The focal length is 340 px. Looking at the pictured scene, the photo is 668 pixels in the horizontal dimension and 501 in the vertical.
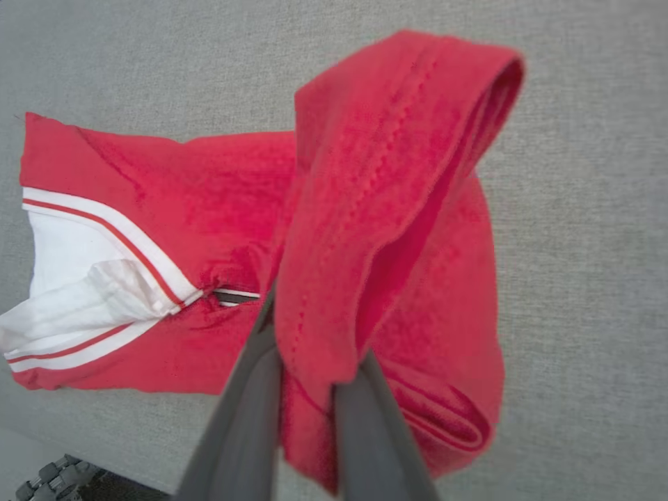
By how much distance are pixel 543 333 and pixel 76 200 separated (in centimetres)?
26.9

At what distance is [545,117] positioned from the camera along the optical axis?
0.17 metres

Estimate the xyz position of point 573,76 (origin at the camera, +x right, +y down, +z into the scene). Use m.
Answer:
(0.116, -0.085, 0.176)

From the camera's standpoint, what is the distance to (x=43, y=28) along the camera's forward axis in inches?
12.04

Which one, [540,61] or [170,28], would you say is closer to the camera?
[540,61]

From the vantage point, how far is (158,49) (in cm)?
24.6

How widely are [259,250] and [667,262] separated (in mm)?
181

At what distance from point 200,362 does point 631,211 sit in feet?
0.71

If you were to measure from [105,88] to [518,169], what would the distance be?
0.30m

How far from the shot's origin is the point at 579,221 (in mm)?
163

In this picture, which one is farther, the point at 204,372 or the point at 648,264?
the point at 204,372

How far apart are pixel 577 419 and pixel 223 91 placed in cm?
25.8

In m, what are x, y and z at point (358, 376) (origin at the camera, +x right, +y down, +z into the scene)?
(0.005, 0.026, 0.071)

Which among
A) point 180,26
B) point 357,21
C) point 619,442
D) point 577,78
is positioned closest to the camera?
point 619,442

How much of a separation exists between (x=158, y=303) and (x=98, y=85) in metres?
0.20

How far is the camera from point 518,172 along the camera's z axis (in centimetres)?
17.2

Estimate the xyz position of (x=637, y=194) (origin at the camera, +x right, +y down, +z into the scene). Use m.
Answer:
(0.131, -0.024, 0.160)

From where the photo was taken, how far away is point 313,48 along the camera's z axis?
8.36 inches

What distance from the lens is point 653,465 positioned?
144 mm

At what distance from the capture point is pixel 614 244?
0.519ft

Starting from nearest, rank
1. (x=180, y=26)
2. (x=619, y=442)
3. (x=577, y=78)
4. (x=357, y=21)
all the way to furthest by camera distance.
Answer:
(x=619, y=442)
(x=577, y=78)
(x=357, y=21)
(x=180, y=26)

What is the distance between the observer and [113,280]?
174mm

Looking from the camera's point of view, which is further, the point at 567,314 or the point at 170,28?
the point at 170,28
